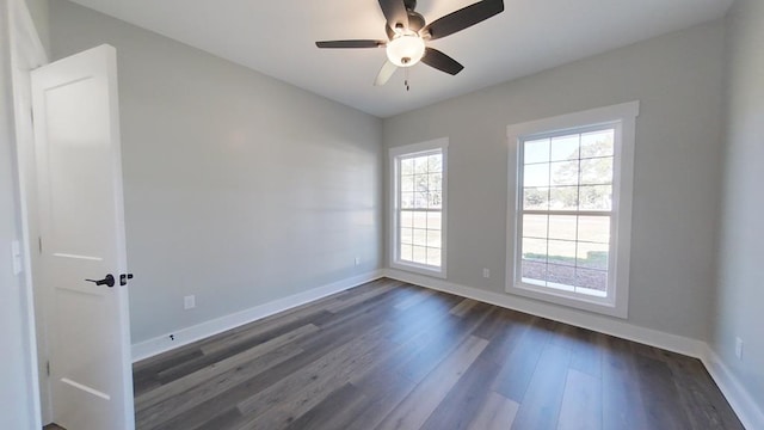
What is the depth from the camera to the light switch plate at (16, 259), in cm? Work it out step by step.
Opposite edges: (15, 240), (17, 274)
Physical size across the line of sight: about 13.2 cm
Apparent size = sqrt((17 - 15)^2 + (274 - 240)^2) = 34 px
Focal length: about 260 px
Depth = focal length * physical size / apparent size = 260 * 13.2 / 34 = 100.9 cm
